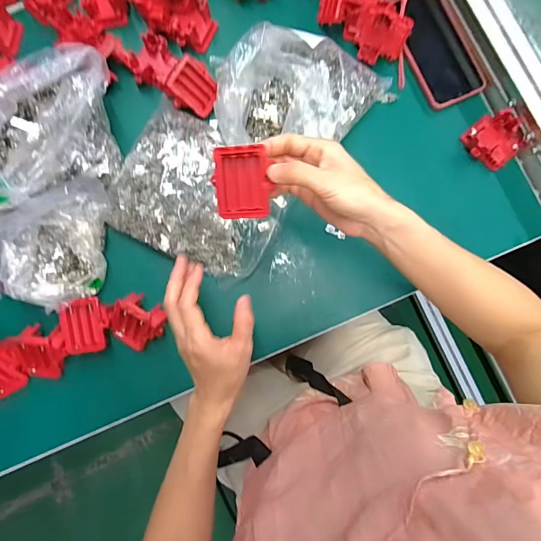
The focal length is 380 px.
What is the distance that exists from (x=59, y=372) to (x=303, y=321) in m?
0.318

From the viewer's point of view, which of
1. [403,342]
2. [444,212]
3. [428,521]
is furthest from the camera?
[403,342]

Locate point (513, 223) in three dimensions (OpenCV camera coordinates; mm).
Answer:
(315, -61, 488)

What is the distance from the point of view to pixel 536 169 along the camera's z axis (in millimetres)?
490

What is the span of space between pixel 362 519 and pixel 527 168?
1.592 ft

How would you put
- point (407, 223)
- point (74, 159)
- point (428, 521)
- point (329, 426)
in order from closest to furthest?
point (428, 521), point (407, 223), point (329, 426), point (74, 159)

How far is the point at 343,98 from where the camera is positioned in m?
0.466

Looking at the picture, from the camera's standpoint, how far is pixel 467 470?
0.825 feet

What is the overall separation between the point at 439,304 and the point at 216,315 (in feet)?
0.859

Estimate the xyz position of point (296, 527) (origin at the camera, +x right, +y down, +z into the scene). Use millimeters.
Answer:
(19, 187, 274)

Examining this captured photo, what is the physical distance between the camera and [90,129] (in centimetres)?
46.5

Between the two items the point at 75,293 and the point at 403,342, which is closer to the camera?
the point at 75,293

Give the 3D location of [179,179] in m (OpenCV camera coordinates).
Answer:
(-0.114, -0.113, 0.469)

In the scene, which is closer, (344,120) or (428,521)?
(428,521)

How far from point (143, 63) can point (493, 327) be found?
1.764 feet

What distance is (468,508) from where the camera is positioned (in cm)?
22.3

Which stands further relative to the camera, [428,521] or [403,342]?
[403,342]

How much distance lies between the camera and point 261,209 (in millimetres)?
346

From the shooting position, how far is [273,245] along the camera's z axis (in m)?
0.493

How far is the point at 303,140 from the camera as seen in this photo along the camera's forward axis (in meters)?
0.355

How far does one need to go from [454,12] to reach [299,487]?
2.021 feet

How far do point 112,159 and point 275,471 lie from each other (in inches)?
16.30

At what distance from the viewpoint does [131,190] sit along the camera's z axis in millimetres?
467
